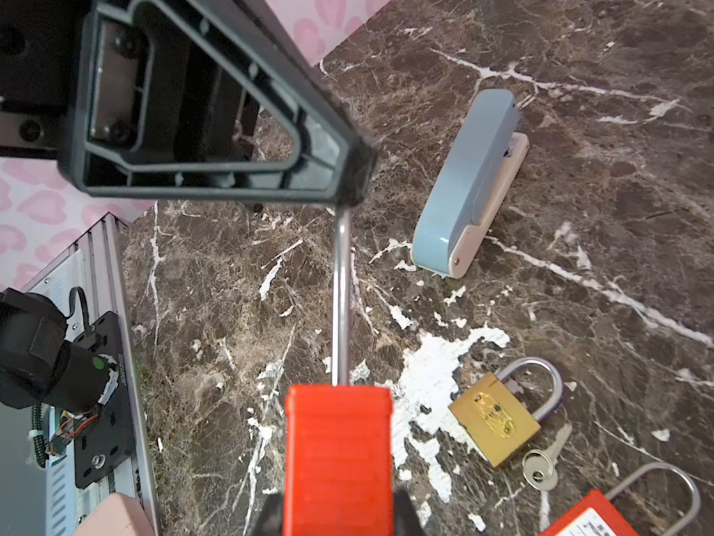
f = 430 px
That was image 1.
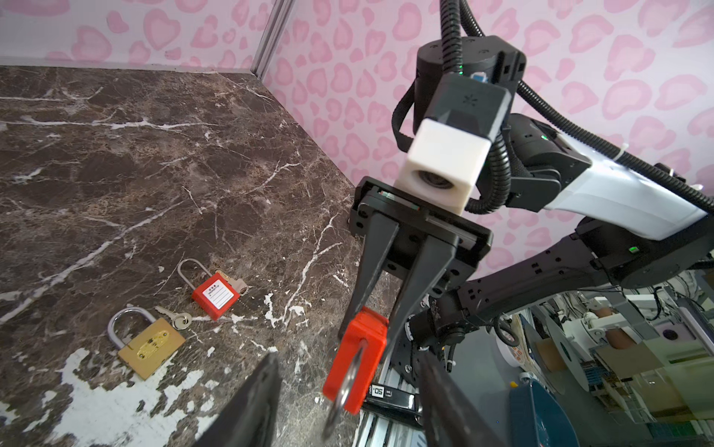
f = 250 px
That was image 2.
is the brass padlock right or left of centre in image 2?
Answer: left
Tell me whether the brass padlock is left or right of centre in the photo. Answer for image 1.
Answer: right
